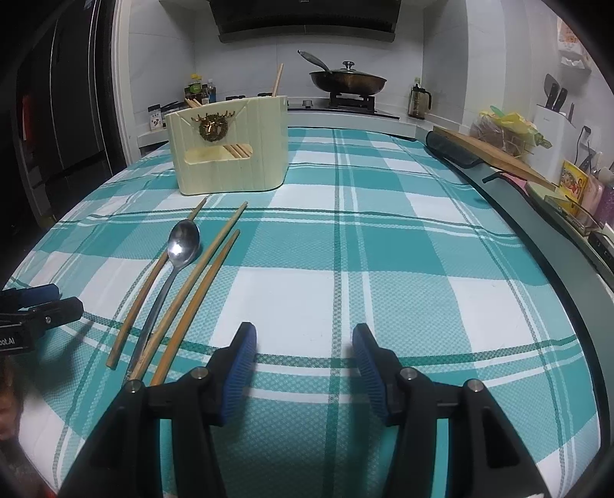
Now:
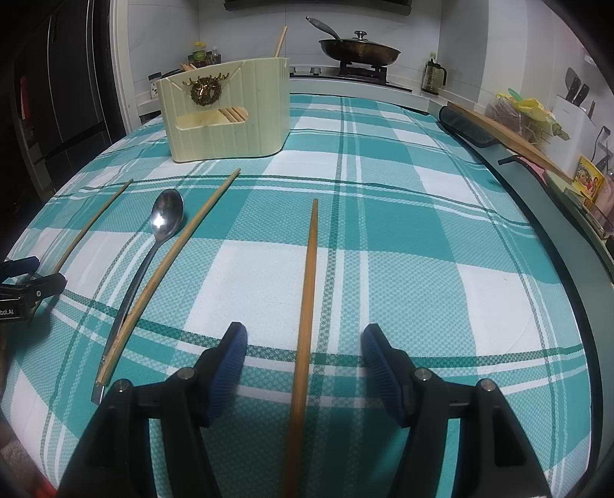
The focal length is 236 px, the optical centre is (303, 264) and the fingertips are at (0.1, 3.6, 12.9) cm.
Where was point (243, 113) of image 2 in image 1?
[247, 150]
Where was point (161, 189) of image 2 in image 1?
[173, 220]
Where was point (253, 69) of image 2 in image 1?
[257, 107]
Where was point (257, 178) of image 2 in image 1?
[263, 210]
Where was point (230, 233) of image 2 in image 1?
[245, 260]
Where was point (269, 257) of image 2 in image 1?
[282, 280]
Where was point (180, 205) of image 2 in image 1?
[197, 235]
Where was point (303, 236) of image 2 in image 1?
[311, 261]
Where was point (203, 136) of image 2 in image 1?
[211, 171]
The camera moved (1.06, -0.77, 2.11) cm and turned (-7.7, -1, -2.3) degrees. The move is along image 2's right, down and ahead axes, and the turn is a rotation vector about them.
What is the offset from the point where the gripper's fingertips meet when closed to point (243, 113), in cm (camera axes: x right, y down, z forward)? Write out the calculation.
Match in image 1: (247, 150)
Lens distortion: too large to triangulate
Depth ≈ 21.9 cm
Right of the camera ≈ -6.8 cm
Down from the camera ≈ -17.0 cm
From the fingertips = (right, down, depth) − fingertips = (-6.8, -17.0, 21.9) − (0.1, 3.6, 12.9) = (-6.9, -20.6, 9.0) cm
Is that point where the fingertips would close? no
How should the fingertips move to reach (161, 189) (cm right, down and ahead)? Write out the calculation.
Match in image 1: (173, 220)
Lens distortion: too large to triangulate
Depth ≈ 22.2 cm
Right of the camera ≈ -16.0 cm
Down from the camera ≈ -8.5 cm
From the fingertips = (right, down, depth) − fingertips = (-16.0, -8.5, 22.2) − (0.1, 3.6, 12.9) = (-16.1, -12.1, 9.3) cm
Is that point where the fingertips would close? no
